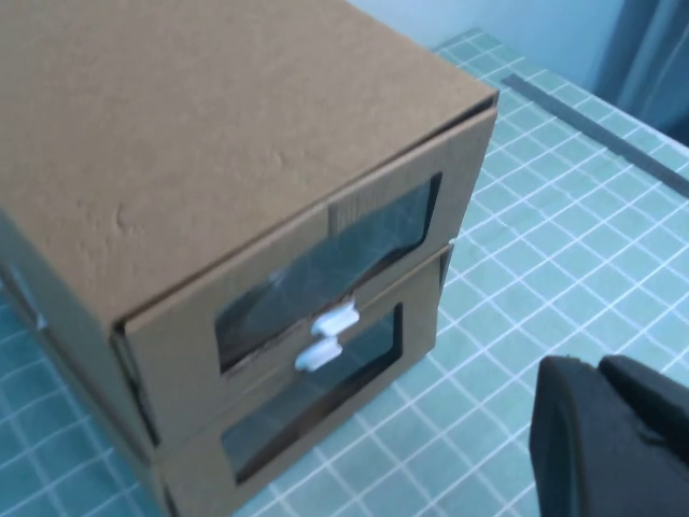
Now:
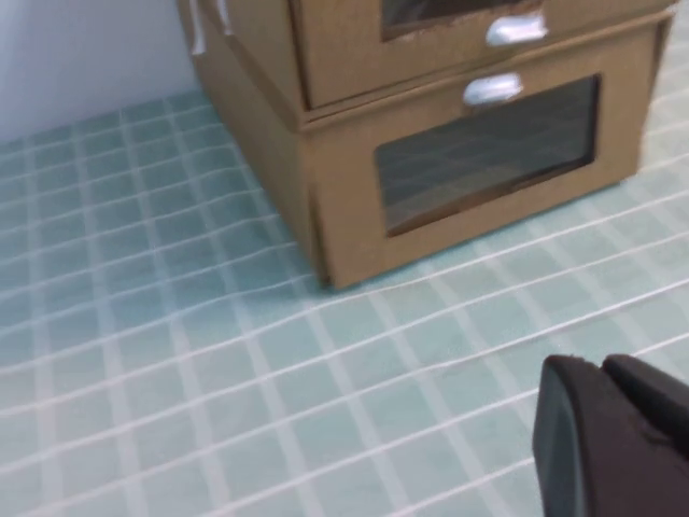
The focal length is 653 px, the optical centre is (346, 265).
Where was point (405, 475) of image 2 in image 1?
out of view
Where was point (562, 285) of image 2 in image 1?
[395, 485]
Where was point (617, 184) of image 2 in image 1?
[422, 359]
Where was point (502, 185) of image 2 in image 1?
[330, 395]
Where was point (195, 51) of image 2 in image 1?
out of view
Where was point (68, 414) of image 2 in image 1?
out of view
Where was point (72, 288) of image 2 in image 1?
out of view
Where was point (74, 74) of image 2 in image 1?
out of view
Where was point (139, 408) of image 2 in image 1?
out of view
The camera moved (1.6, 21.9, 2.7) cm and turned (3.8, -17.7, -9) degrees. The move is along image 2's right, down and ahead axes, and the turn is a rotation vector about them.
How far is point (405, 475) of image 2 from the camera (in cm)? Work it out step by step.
Match in image 1: out of view, so can't triangulate
Estimated depth ~ 38.3 cm
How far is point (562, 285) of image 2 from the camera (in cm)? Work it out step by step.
Match in image 1: (395, 485)
Lens distortion: small
Without the rotation = (395, 485) rotated by (-3.8, 17.7, 9) degrees = (569, 574)
Disparity in y = 574 - 285 = 289 px
Pixels from centre = 574 - 265 = 309 px
Depth = (focal length * move down - pixels from centre * move ahead) / disparity = (653 * 21.9 - 309 * 2.7) / 289 = (14300.7 - 834.3) / 289 = 13466.4 / 289 = 46.6 cm
